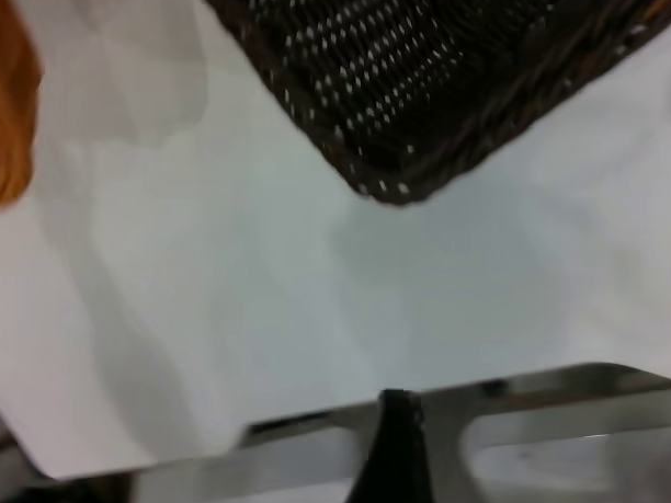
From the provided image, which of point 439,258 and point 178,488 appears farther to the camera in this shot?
point 178,488

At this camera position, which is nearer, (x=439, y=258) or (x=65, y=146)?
(x=439, y=258)

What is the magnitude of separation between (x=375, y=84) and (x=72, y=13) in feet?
0.990

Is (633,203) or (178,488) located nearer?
(633,203)

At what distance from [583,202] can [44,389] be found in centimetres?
70.1

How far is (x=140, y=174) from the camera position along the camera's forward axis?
53.6 centimetres

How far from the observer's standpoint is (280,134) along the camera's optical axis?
0.438 metres

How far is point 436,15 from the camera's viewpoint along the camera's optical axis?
0.336 metres

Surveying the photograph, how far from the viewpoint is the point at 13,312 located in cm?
77.3

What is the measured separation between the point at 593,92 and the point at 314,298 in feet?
0.797

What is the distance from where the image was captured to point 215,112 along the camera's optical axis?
1.515 ft

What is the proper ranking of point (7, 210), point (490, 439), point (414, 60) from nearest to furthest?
point (414, 60) → point (490, 439) → point (7, 210)

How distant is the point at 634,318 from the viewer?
35.8 centimetres

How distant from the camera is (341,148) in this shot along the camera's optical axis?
0.947 feet

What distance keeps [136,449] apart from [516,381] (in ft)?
1.619

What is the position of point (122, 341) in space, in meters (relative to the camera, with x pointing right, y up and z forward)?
(-0.213, -0.090, 0.666)

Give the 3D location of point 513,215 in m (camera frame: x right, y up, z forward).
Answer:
(0.098, 0.020, 0.371)

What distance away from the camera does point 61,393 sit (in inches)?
31.29

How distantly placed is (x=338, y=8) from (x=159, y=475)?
59.5 centimetres

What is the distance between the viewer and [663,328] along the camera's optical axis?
35.1 centimetres

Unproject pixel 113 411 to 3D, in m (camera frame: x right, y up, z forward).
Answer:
(-0.246, -0.178, 0.742)

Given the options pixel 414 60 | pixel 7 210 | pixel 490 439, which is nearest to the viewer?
pixel 414 60

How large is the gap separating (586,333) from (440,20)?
0.189 metres
